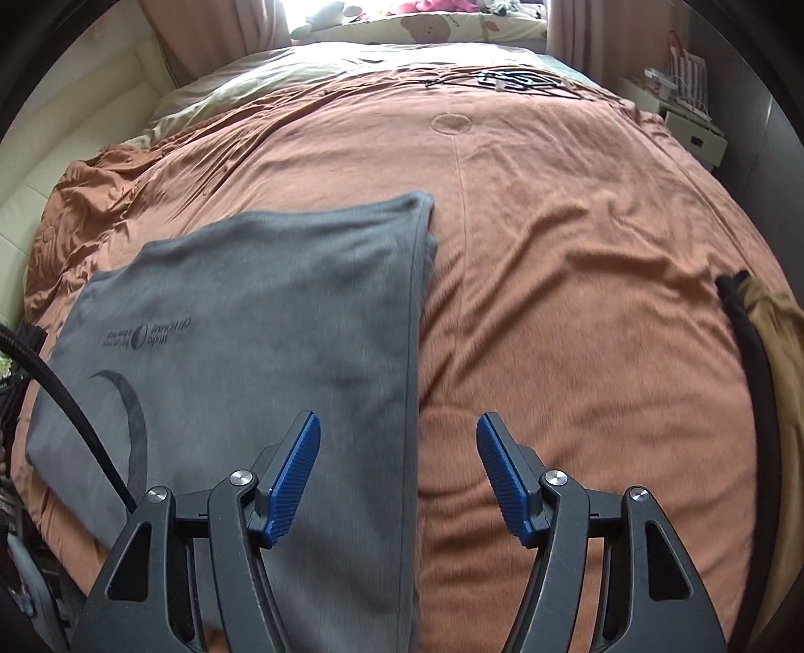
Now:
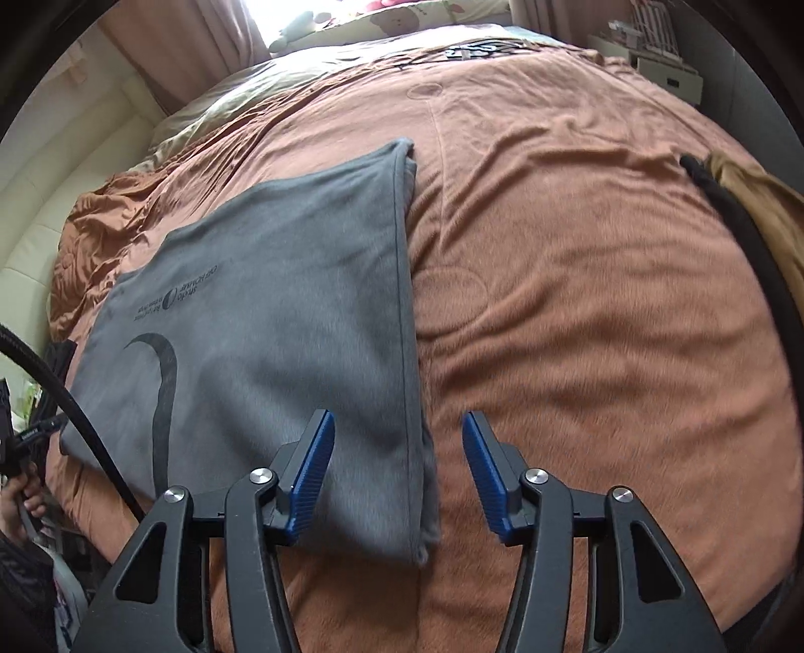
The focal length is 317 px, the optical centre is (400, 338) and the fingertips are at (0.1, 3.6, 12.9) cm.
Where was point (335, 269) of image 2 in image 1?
[328, 391]
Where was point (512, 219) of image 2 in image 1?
[538, 347]
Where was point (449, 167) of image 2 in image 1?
[473, 248]
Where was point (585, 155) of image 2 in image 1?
[625, 262]
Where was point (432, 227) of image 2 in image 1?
[446, 345]
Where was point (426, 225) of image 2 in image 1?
[440, 341]
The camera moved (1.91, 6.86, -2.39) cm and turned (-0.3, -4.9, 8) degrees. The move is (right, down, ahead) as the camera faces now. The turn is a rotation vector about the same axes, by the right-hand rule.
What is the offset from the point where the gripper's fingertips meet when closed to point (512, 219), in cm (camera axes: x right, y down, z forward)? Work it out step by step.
Match in image 1: (538, 347)
Lens distortion: too large to triangulate
Estimated depth ≈ 17.7 cm
Right of the camera ≈ 6.9 cm
Down from the camera ≈ -7.4 cm
From the fingertips = (right, down, depth) − fingertips = (6.9, -7.4, 17.7) − (0.1, 3.6, 12.9) = (6.8, -11.0, 4.8) cm
Between the fingers? no
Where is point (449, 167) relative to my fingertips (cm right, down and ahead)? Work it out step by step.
Match in image 1: (473, 248)
Lens distortion: too large to triangulate
Estimated depth ≈ 22.7 cm
Right of the camera ≈ 4.0 cm
Down from the camera ≈ -13.9 cm
From the fingertips = (right, down, depth) − fingertips = (4.0, -13.9, 22.7) − (0.1, 3.6, 12.9) = (3.9, -17.5, 9.8) cm
Between the fingers? no
